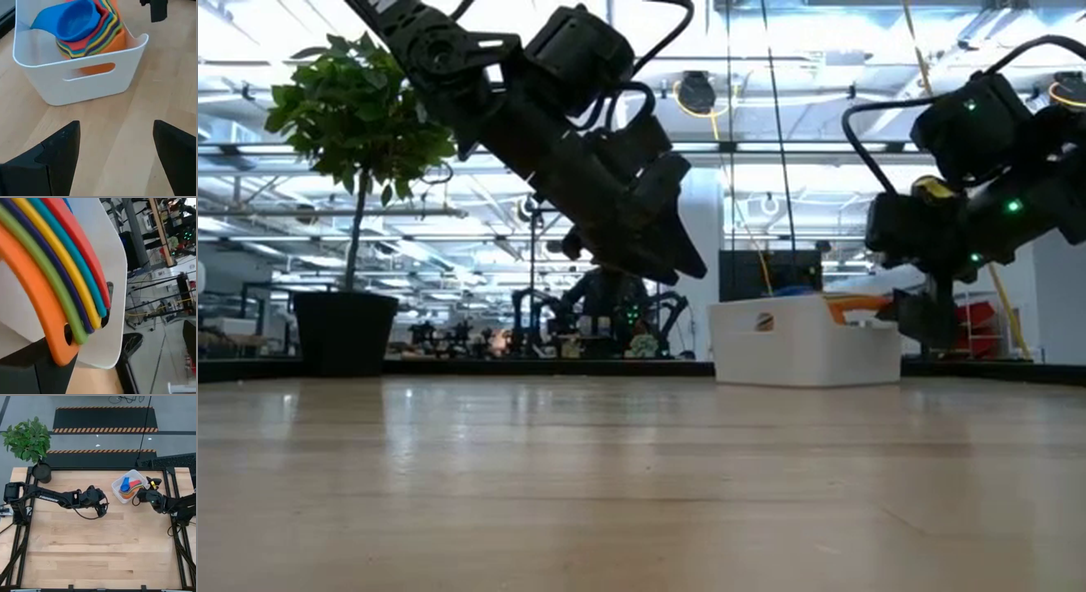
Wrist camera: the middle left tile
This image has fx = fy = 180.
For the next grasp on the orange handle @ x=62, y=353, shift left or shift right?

I'd say left.

